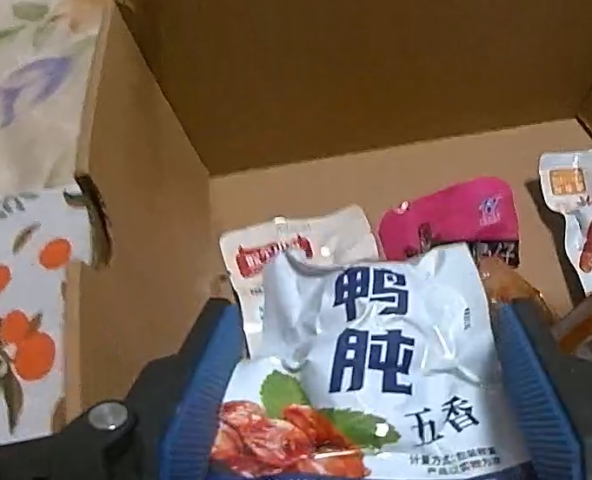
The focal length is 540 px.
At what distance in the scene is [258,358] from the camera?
0.385 ft

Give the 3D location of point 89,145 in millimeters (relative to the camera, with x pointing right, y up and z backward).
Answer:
(-66, 28, -158)

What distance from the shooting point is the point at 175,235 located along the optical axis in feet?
0.731

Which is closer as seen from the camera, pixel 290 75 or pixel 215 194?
pixel 290 75

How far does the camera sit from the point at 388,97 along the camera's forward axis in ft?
0.946

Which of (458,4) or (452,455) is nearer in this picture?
(452,455)

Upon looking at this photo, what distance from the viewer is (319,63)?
26.2 centimetres

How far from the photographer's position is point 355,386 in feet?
0.352

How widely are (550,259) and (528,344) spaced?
19.5 centimetres

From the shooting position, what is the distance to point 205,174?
30.3cm

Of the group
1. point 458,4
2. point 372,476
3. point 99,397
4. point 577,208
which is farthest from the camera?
point 577,208

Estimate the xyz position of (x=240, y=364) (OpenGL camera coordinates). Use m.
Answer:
(-0.013, -0.028, -0.118)

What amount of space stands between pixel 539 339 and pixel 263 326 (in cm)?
6.2

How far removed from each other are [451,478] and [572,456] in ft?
0.111

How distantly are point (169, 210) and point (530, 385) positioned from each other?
0.169 metres

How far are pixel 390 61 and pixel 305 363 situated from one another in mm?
202

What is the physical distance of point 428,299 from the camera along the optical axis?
120 millimetres

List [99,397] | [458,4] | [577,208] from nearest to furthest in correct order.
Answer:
1. [99,397]
2. [458,4]
3. [577,208]

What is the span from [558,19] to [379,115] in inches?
4.73

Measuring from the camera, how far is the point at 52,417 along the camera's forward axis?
0.763ft

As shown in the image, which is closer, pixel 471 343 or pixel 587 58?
pixel 471 343

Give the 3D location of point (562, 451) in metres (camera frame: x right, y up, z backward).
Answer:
(0.040, -0.035, -0.072)

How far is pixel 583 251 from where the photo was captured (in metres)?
0.257
